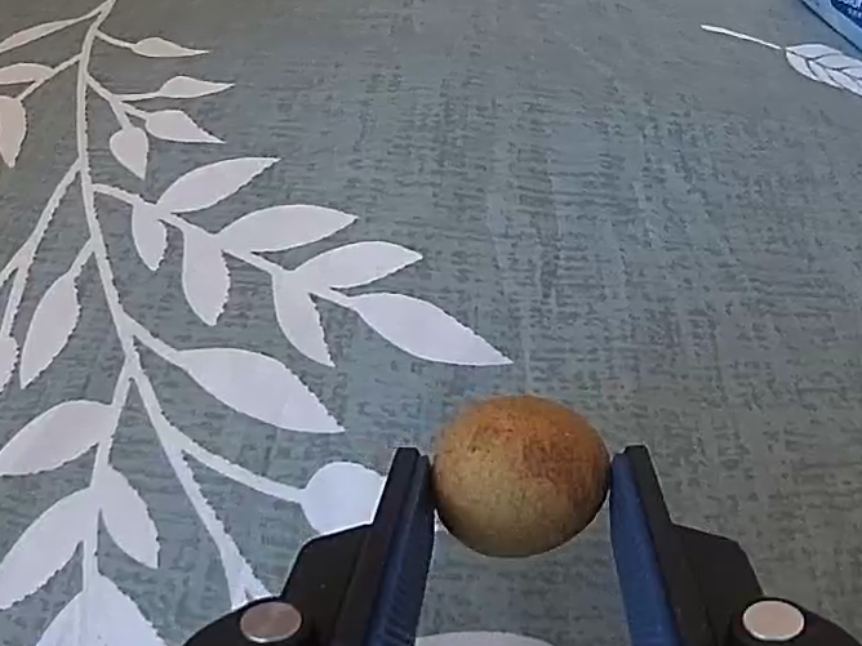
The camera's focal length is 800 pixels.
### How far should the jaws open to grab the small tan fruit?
Around 27 millimeters.

